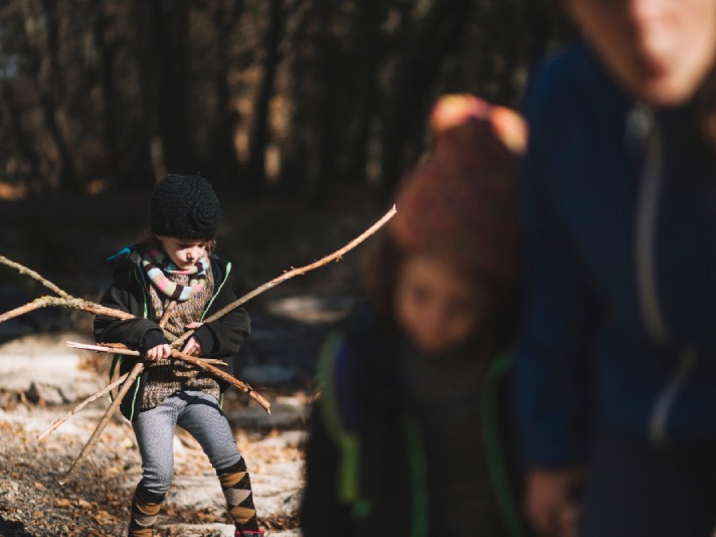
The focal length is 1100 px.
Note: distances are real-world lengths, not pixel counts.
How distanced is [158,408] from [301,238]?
11.0 meters

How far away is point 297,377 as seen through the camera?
9314mm

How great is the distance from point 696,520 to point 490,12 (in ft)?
65.0

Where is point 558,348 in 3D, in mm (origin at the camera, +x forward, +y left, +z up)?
(1848, -336, -134)

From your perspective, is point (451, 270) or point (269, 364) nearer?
point (451, 270)

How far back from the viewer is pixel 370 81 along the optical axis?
19.3 m

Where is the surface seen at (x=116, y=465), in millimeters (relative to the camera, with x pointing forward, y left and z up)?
(6582, 1440, -1171)

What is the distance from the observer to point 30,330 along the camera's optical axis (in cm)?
899

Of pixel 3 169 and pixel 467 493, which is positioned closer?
pixel 467 493

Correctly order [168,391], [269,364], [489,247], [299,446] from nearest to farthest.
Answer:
[489,247]
[168,391]
[299,446]
[269,364]

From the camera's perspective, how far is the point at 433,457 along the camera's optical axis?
205 centimetres

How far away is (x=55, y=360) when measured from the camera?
7.97m

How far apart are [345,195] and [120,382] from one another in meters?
14.7

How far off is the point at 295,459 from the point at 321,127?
47.9 feet

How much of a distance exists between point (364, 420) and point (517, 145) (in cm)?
57

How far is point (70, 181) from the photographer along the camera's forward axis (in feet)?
57.9

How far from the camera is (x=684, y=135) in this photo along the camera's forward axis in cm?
168

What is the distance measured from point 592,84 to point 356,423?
0.73 metres

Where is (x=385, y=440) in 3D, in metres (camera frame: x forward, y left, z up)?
(2.00, -0.05, -0.31)

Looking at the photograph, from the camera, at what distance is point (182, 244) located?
447cm

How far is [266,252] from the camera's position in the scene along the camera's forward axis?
1466 cm

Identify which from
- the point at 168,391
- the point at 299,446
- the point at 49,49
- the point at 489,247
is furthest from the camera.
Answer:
the point at 49,49

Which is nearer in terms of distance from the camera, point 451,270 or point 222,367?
point 451,270
